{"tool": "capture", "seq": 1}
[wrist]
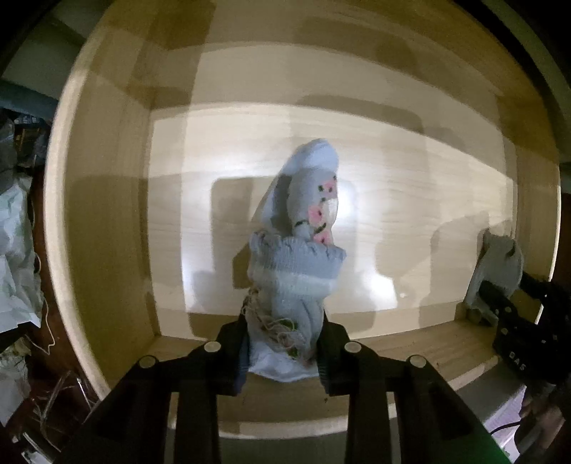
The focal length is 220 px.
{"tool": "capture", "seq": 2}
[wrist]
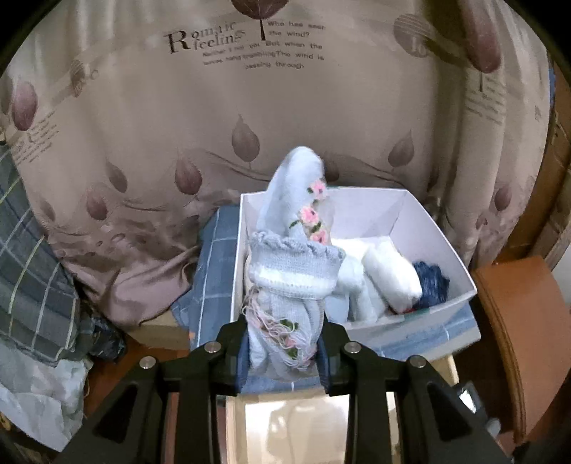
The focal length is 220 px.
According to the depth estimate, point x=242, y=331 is 4 in from the camera.
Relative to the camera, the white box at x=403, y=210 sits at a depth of 15 in.
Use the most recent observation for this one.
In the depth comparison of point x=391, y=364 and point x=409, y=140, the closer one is point x=391, y=364.
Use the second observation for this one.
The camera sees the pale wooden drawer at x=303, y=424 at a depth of 12 in.
